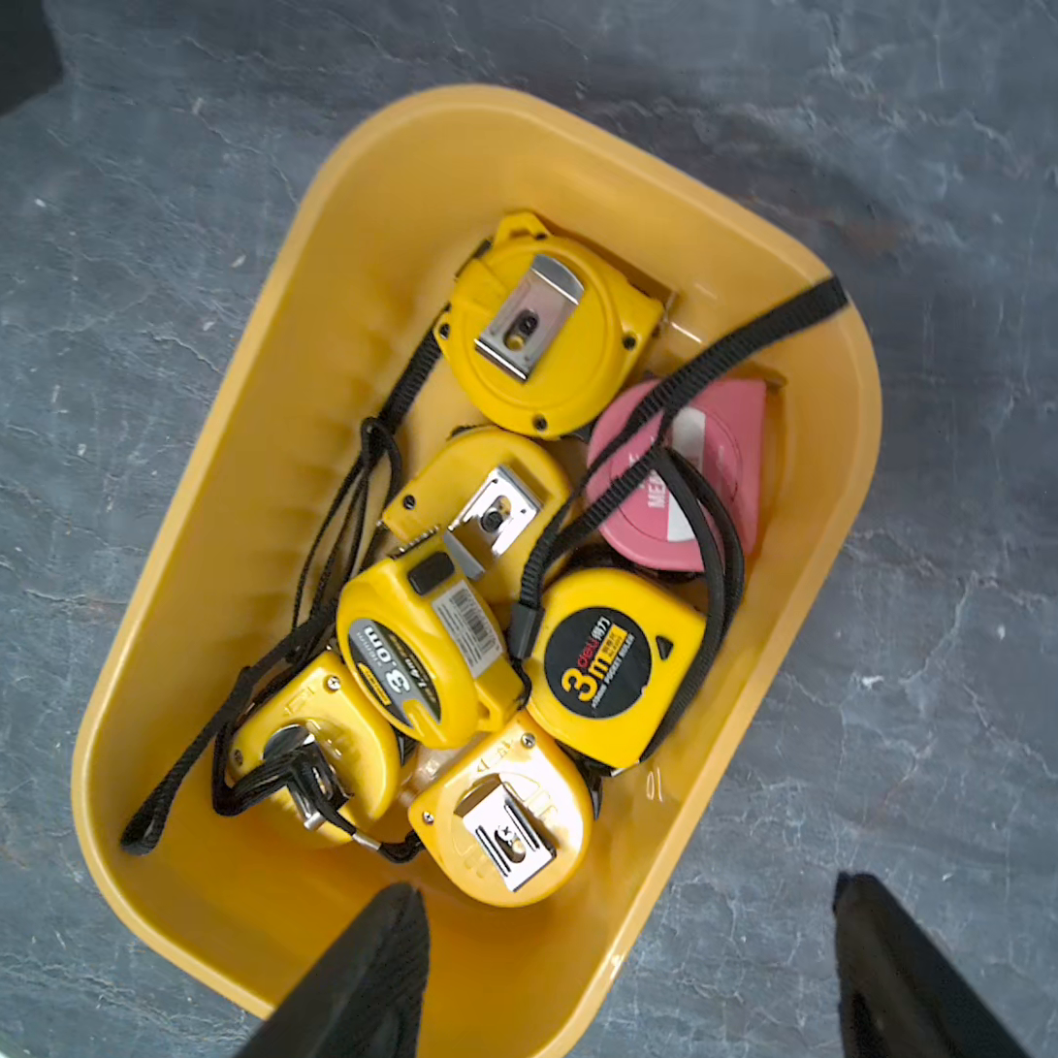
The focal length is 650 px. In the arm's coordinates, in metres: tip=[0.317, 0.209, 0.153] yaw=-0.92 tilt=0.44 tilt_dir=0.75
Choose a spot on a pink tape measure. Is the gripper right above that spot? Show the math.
Pink tape measure: at (719, 426)
Going straight down, the gripper lands at: (643, 722)
Offset right in the image ≈ 0.022 m
Offset up in the image ≈ 0.089 m
Image right, in the arm's axes = (cos(yaw), sin(yaw)) = (cos(-0.92), sin(-0.92)) = (0.606, -0.796)
Image up, in the arm's axes = (-sin(yaw), cos(yaw)) = (0.796, 0.606)
Move = offset right × image right + offset up × image up = 0.022 × (0.606, -0.796) + 0.089 × (0.796, 0.606) = (0.084, 0.036) m
Goal = tip + move = (0.317, 0.209) + (0.084, 0.036) = (0.401, 0.245) m
Length of the move = √(0.084² + 0.036²) = 0.091 m
Lined up (within 0.02 m)? 0.091 ≥ 0.02, so no
